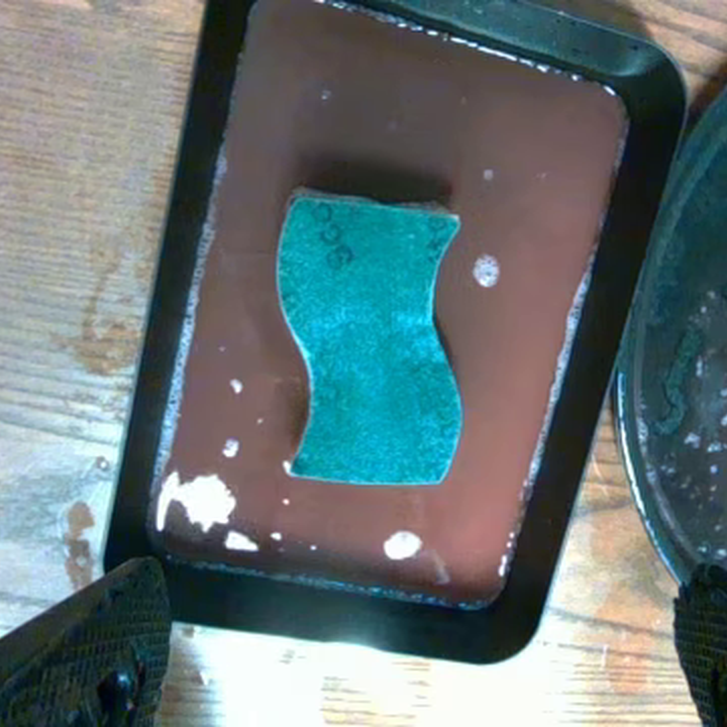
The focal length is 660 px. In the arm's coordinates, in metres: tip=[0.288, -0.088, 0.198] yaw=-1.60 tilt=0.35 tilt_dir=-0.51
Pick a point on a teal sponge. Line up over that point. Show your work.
Teal sponge: pixel (370, 332)
Where the gripper would land: (349, 384)
Error right in the image ≈ 0.008 m
Error up in the image ≈ 0.022 m
Image right, in the arm's axes = (cos(yaw), sin(yaw)) = (cos(-1.60), sin(-1.60)) = (-0.029, -1.000)
Image up, in the arm's axes = (-sin(yaw), cos(yaw)) = (1.000, -0.029)
Move = error right · image right + error up · image up = 0.008 · (-0.029, -1.000) + 0.022 · (1.000, -0.029) = (0.022, -0.009) m
Goal = tip + move = (0.288, -0.088) + (0.022, -0.009) = (0.310, -0.097) m
Distance to move = √(0.022² + (-0.009)²) = 0.024 m
Lined up already (within 0.02 m)? 0.024 ≥ 0.02, so no
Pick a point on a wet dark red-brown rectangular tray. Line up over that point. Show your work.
Wet dark red-brown rectangular tray: pixel (560, 202)
Where the gripper would land: (349, 384)
Error right in the image ≈ 0.097 m
Error up in the image ≈ 0.078 m
Image right, in the arm's axes = (cos(yaw), sin(yaw)) = (cos(-1.60), sin(-1.60)) = (-0.029, -1.000)
Image up, in the arm's axes = (-sin(yaw), cos(yaw)) = (1.000, -0.029)
Move = error right · image right + error up · image up = 0.097 · (-0.029, -1.000) + 0.078 · (1.000, -0.029) = (0.075, -0.099) m
Goal = tip + move = (0.288, -0.088) + (0.075, -0.099) = (0.363, -0.187) m
Distance to move = √(0.075² + (-0.099)²) = 0.124 m
Lined up already (within 0.02 m)? 0.124 ≥ 0.02, so no
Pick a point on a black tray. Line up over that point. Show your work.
Black tray: pixel (647, 126)
Where the gripper would land: (349, 384)
Error right in the image ≈ 0.133 m
Error up in the image ≈ 0.112 m
Image right, in the arm's axes = (cos(yaw), sin(yaw)) = (cos(-1.60), sin(-1.60)) = (-0.029, -1.000)
Image up, in the arm's axes = (-sin(yaw), cos(yaw)) = (1.000, -0.029)
Move = error right · image right + error up · image up = 0.133 · (-0.029, -1.000) + 0.112 · (1.000, -0.029) = (0.108, -0.136) m
Goal = tip + move = (0.288, -0.088) + (0.108, -0.136) = (0.396, -0.224) m
Distance to move = √(0.108² + (-0.136)²) = 0.174 m
Lined up already (within 0.02 m)? 0.174 ≥ 0.02, so no
